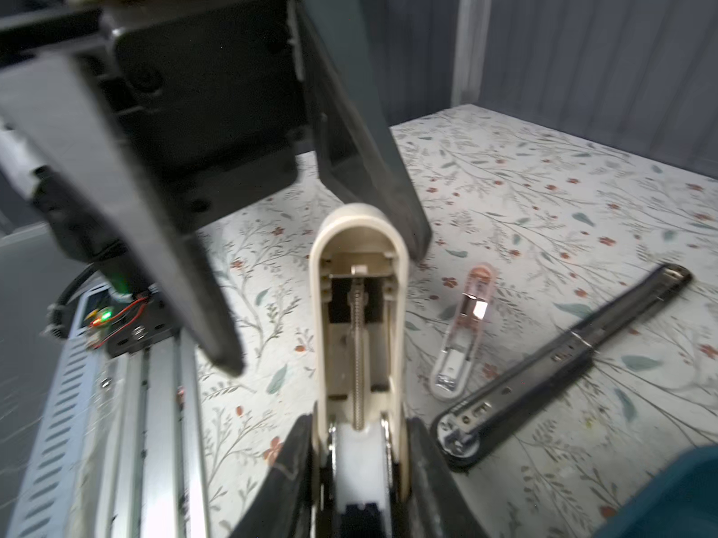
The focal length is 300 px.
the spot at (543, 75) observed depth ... 62.7 cm
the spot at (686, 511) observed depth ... 17.5 cm
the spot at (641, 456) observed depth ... 20.8 cm
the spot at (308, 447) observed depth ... 7.3 cm
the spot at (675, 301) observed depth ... 29.1 cm
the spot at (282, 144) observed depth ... 12.4 cm
